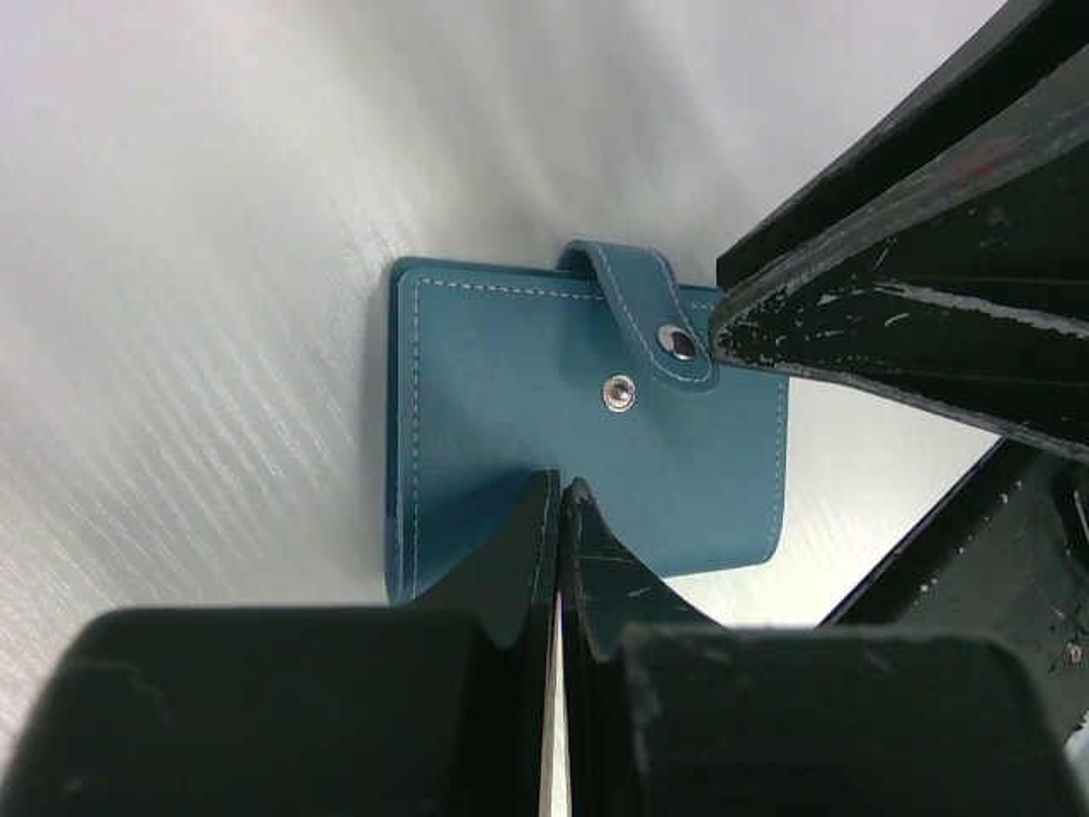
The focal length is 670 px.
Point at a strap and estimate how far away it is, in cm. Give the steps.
Position in the image: (637, 279)
Endpoints: (593, 242), (715, 380)
Size in pixels = sqrt((715 - 593)^2 + (380 - 242)^2) = 184 px
True size: about 4.2 cm
Depth = focal length * true size / size in pixels = 670 * 4.2 / 184 = 15.3 cm
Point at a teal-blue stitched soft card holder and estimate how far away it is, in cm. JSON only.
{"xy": [569, 370], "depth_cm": 15.4}
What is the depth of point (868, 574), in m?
0.228
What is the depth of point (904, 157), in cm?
12.4
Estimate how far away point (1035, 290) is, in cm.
10.6
